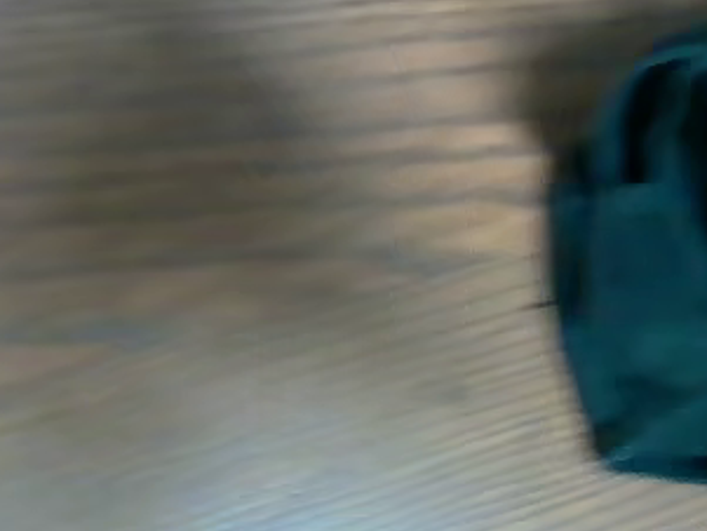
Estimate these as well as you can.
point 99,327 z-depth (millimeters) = 211
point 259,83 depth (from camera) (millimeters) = 234
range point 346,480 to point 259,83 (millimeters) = 120
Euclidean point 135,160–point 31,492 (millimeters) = 94
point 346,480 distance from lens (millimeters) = 216
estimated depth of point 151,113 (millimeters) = 226
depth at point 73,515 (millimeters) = 201
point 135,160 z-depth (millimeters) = 222
